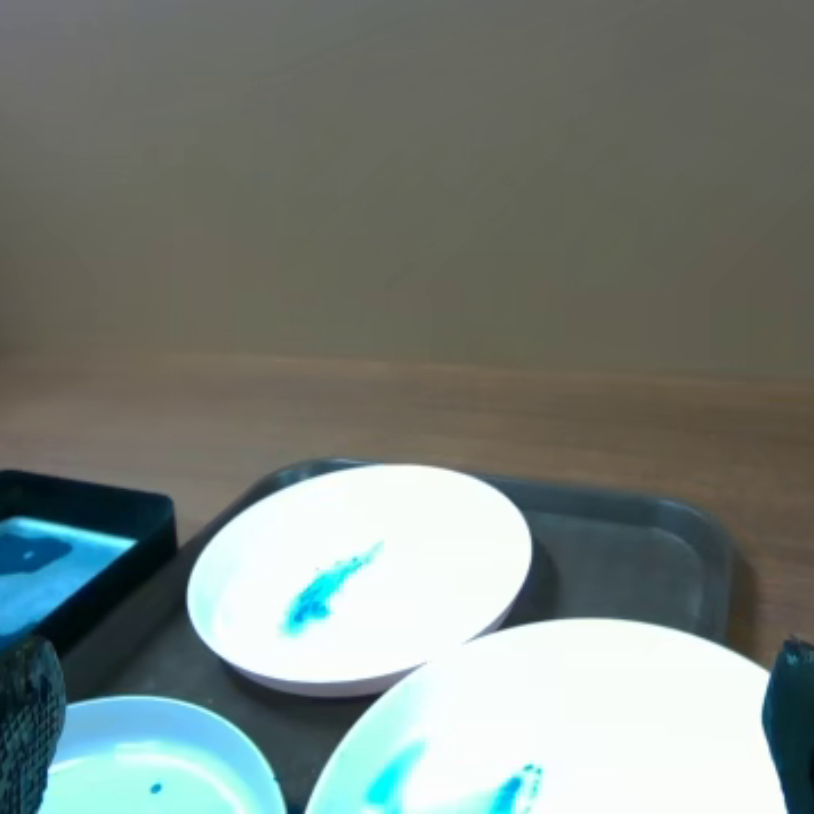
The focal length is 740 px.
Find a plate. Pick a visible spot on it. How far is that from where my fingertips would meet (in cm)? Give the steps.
Where the fingertips would meet: at (412, 673), depth ≈ 9.5 cm
Plate: at (362, 573), depth ≈ 40.8 cm
Ahead = object depth - fingertip depth = 40.8 - 9.5 = 31.3 cm
Right of the fingertips ≈ -2.8 cm
Down from the fingertips ≈ 5.9 cm
Total distance = sqrt(ahead^2 + right^2 + down^2) = sqrt(31.3^2 + (-2.8)^2 + 5.9^2) = 32.0 cm
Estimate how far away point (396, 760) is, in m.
0.286
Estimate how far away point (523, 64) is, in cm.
54.7
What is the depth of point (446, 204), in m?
0.620
